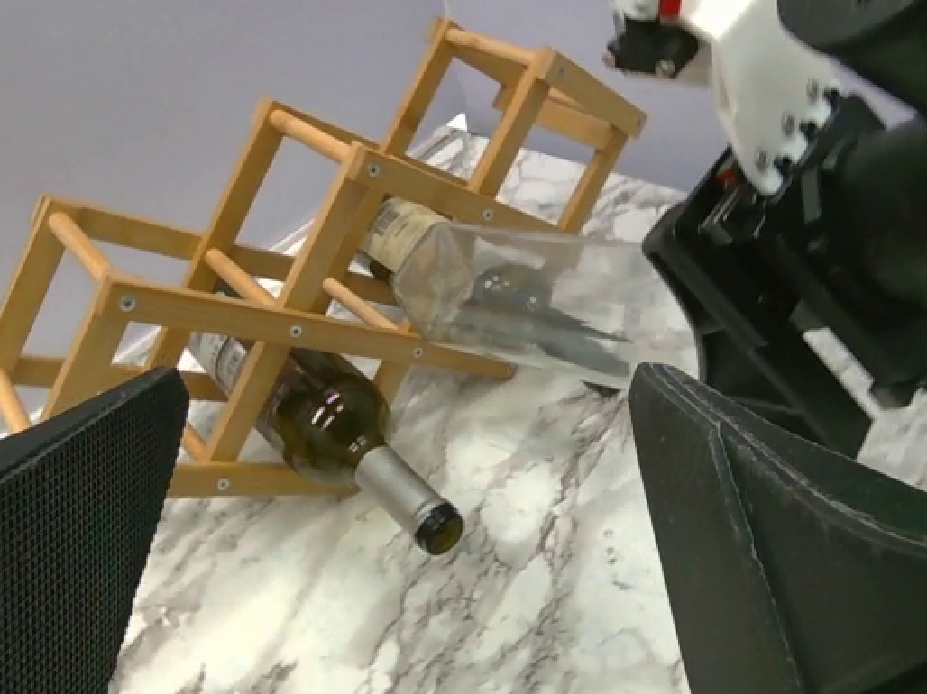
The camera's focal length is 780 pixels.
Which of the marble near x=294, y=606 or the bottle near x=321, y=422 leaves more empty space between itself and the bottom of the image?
the bottle
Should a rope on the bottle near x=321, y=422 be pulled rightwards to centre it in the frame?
yes
